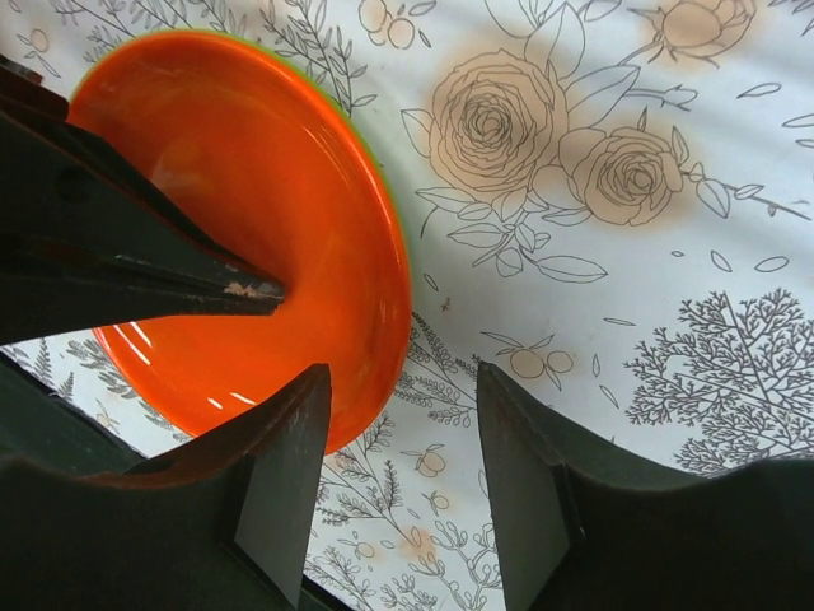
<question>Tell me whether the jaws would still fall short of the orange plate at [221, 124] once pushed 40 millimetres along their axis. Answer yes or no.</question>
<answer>yes</answer>
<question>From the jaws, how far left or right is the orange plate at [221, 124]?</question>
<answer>6 centimetres to the left</answer>
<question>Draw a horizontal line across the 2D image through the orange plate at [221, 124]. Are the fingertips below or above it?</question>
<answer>below</answer>
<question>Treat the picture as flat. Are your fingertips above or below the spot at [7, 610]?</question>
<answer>above</answer>
